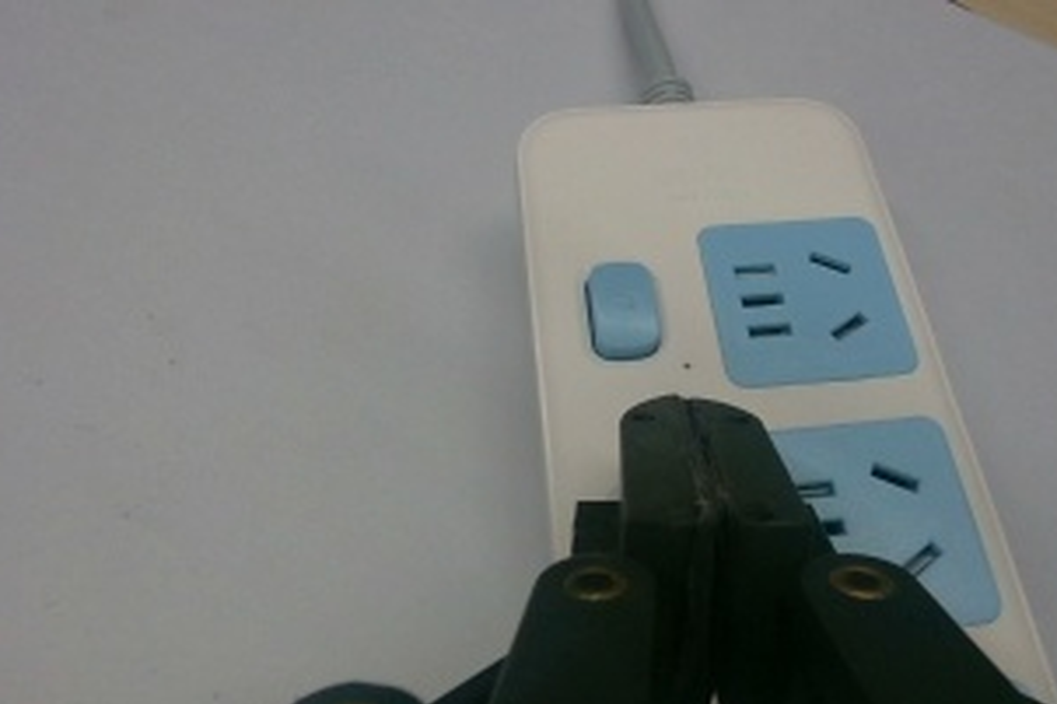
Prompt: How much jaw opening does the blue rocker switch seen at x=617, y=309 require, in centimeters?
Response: 1.2 centimeters.

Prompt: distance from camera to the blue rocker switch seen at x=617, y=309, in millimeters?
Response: 130 millimeters.

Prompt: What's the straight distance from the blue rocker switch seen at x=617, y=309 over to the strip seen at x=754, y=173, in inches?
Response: 1.7 inches.

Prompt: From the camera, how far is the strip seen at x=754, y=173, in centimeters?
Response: 14.8 centimeters.

